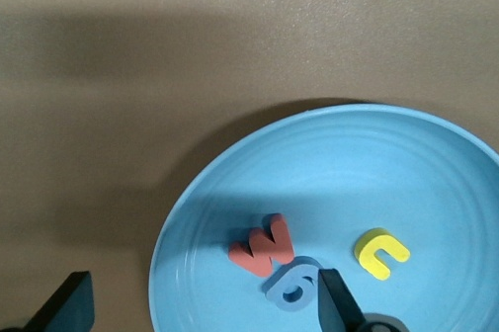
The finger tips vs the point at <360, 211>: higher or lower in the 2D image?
lower
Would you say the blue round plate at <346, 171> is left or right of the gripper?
right
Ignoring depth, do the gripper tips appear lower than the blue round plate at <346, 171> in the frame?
yes
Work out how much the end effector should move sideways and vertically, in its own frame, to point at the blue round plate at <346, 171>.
right: 6.9 cm, up: 3.8 cm
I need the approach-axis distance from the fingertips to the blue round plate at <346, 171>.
3.4 cm
